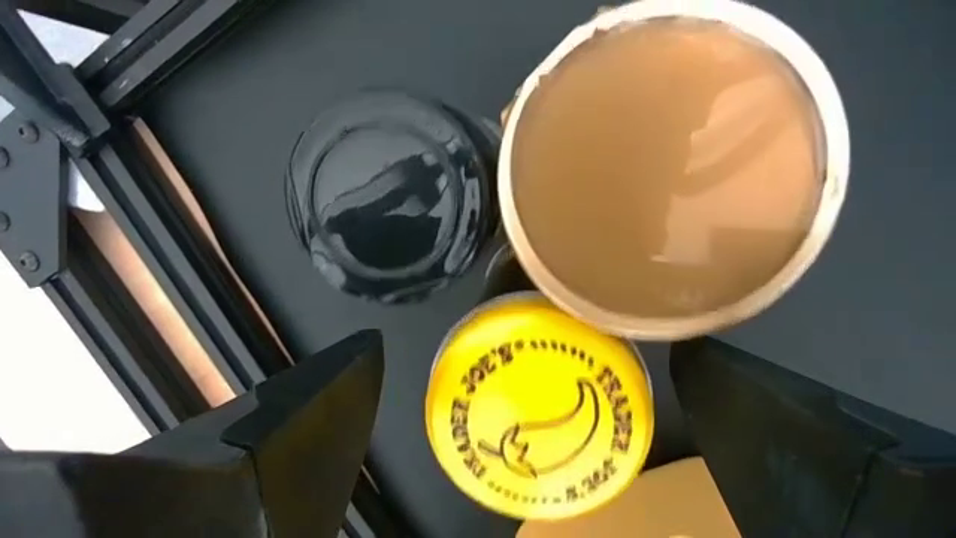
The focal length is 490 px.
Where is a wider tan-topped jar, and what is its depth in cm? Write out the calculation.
Pixel: (669, 162)
Edge pixels: (499, 170), (849, 170)
Size in pixels = 849 - 499 = 350 px
Physical size ≈ 5.6 cm
Distance = focal length · physical size / size in pixels = 490 · 5.6 / 350 = 7.8 cm
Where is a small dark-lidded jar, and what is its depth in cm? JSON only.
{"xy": [392, 192], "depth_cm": 9.6}
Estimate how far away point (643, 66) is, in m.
0.076
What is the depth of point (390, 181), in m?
0.095
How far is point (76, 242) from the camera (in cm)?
21.3
